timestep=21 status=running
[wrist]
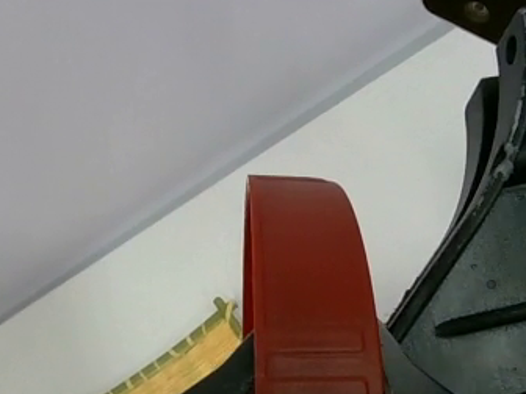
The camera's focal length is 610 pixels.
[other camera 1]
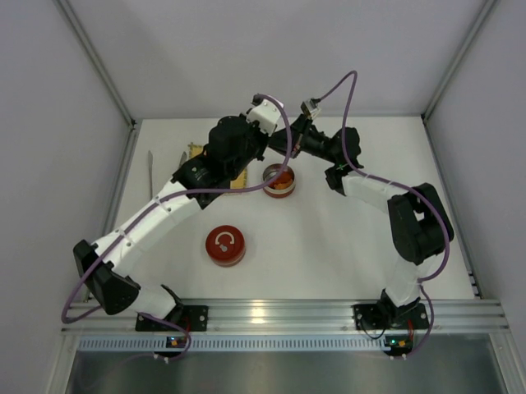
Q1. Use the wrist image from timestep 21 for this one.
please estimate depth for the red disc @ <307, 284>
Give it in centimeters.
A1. 9.7 centimetres

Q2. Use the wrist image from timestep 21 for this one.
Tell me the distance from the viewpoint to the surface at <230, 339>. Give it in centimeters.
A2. 53.5 centimetres

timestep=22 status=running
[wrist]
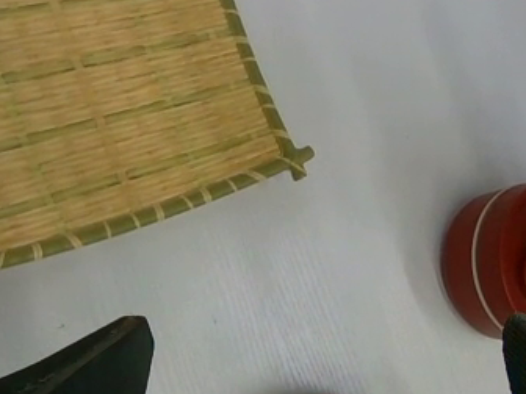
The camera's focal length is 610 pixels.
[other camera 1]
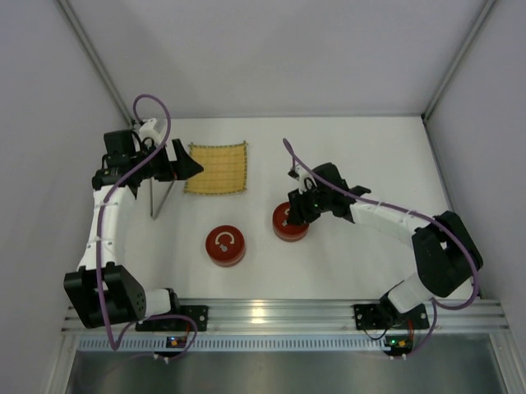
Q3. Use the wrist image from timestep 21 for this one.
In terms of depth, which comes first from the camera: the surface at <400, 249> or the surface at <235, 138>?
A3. The surface at <400, 249>

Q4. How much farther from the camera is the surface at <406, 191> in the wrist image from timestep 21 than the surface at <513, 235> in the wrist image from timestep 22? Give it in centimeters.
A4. 16.2 centimetres

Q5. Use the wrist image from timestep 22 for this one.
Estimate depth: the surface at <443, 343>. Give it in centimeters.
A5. 43.5 centimetres

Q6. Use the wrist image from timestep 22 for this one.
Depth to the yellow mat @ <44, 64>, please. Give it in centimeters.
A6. 35.4 centimetres

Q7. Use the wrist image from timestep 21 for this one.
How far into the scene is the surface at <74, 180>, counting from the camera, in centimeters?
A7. 59.2 centimetres

